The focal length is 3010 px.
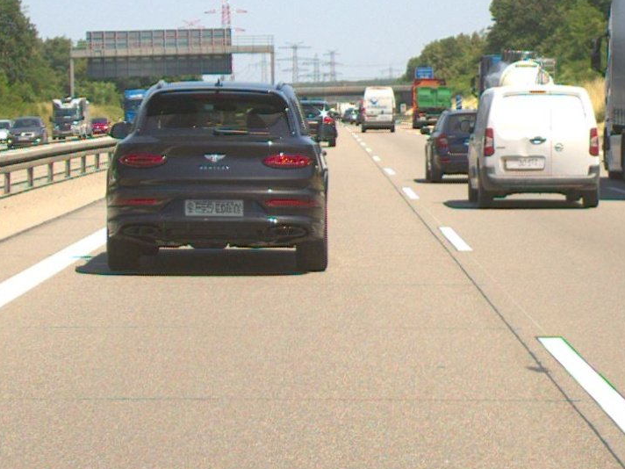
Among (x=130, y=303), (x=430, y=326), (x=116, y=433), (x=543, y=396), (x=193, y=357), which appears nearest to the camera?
(x=116, y=433)

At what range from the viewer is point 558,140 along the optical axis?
42419 millimetres

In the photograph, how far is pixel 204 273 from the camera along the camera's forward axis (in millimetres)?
26987

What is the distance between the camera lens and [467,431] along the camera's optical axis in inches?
556

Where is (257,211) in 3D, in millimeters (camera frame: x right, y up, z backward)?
(-447, 185, -24306)

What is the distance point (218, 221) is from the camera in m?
24.6

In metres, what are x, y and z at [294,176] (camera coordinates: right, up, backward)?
(-0.15, 0.47, -24.57)

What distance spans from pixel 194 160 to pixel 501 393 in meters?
8.92

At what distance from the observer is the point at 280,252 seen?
25387mm

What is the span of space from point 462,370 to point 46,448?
179 inches

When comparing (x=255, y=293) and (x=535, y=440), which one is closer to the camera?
(x=535, y=440)

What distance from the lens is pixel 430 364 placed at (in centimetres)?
1771

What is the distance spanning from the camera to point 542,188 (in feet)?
140

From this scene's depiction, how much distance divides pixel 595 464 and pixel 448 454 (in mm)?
661

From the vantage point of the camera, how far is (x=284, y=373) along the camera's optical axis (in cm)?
1700

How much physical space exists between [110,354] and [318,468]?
577 centimetres

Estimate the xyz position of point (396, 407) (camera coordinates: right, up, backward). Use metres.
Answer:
(0.42, -0.87, -15.18)

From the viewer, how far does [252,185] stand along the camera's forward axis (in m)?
24.4

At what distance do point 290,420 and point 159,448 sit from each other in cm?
127

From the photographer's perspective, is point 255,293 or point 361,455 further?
point 255,293

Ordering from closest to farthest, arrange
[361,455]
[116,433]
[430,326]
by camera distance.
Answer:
[361,455] < [116,433] < [430,326]

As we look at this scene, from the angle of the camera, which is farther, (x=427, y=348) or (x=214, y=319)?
(x=214, y=319)

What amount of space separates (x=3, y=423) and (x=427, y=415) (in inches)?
82.5
